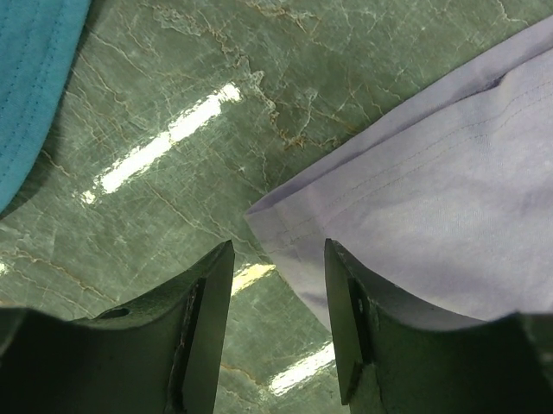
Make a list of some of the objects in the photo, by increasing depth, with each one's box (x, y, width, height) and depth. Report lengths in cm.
1. teal cloth: [0, 0, 90, 211], 13.1 cm
2. light purple cloth: [246, 17, 307, 311], 17.0 cm

